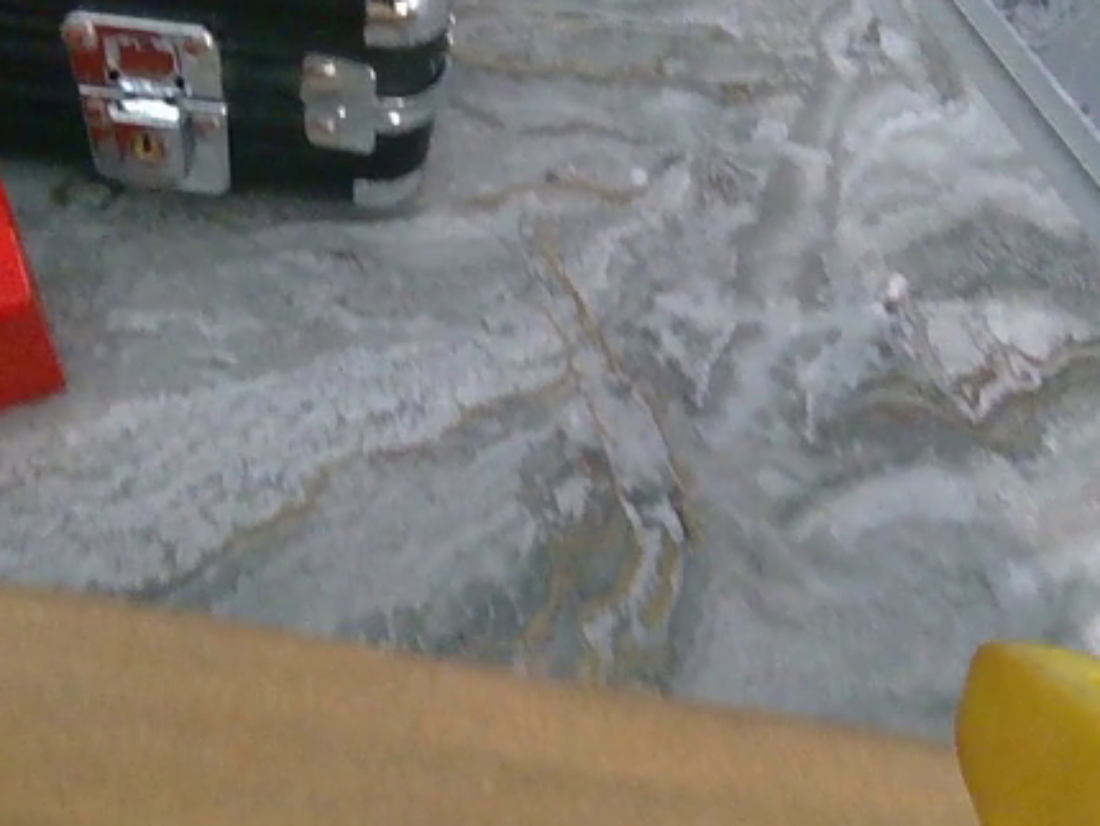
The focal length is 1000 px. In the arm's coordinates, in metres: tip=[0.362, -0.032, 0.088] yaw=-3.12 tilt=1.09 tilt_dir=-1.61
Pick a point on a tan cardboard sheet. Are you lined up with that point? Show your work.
Tan cardboard sheet: pixel (198, 776)
Spot straight below the gripper: (452, 755)
Offset right in the image ~ -0.027 m
Offset up in the image ~ -0.003 m
Image right, in the arm's axes = (cos(yaw), sin(yaw)) = (cos(-3.12), sin(-3.12)) = (-1.000, -0.022)
Image up, in the arm's axes = (-sin(yaw), cos(yaw)) = (0.022, -1.000)
Move = offset right * image right + offset up * image up = -0.027 * (-1.000, -0.022) + (-0.003) * (0.022, -1.000) = (0.027, 0.004) m
New position = tip + move = (0.362, -0.032) + (0.027, 0.004) = (0.389, -0.028) m
Length of the move = sqrt(0.027**2 + 0.004**2) = 0.027 m
Lined up (within 0.02 m)? 0.027 >= 0.02, so no
